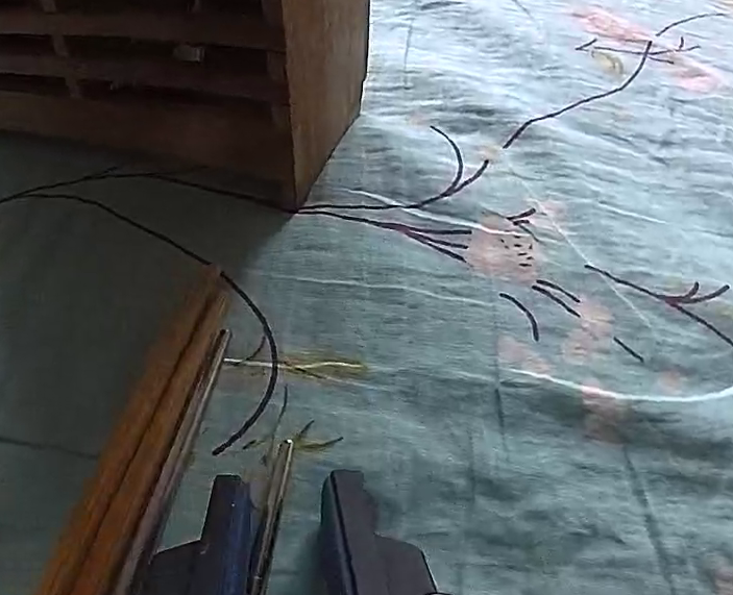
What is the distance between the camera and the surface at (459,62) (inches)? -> ~8.6 in.
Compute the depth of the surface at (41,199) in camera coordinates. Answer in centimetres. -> ~17.1 cm.
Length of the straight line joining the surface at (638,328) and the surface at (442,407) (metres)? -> ~0.054 m.
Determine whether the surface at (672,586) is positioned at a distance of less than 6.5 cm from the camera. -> No.
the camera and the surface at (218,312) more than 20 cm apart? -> No.
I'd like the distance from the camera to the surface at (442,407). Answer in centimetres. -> ~13.0 cm.
